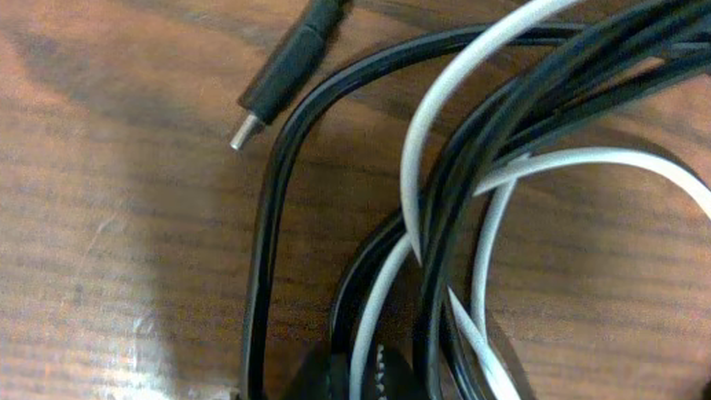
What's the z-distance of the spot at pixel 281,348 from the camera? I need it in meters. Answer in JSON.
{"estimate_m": 0.095}

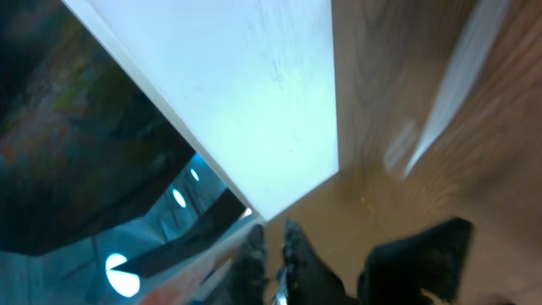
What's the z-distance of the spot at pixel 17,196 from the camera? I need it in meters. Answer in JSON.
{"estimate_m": 1.383}

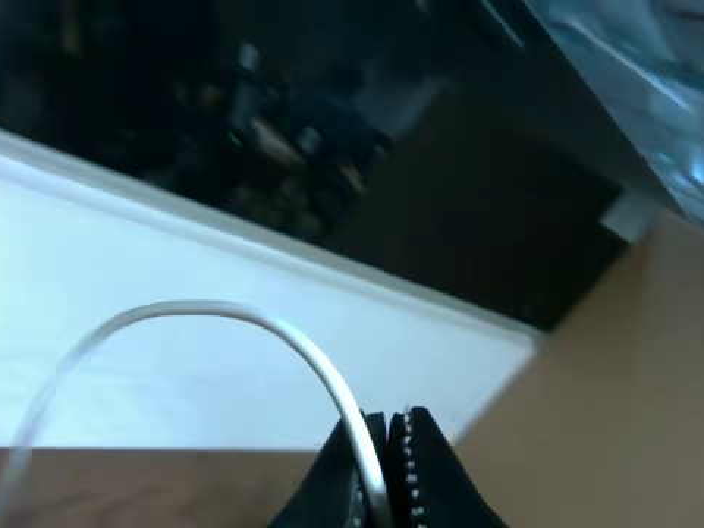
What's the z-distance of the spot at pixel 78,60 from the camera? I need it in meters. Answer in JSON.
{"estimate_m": 0.559}

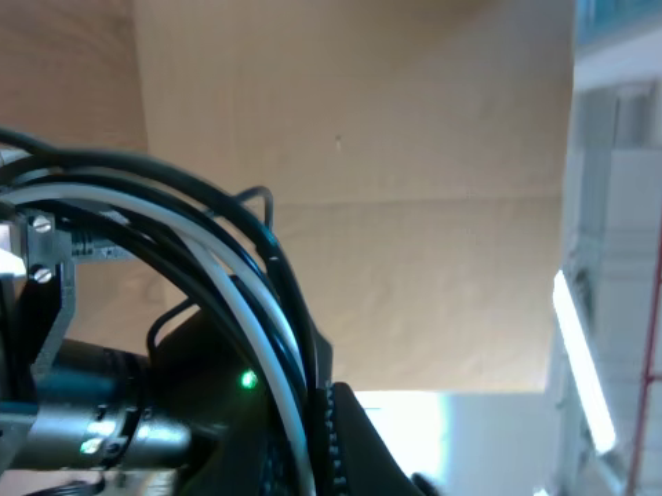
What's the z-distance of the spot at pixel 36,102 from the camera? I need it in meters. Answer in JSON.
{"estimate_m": 0.534}

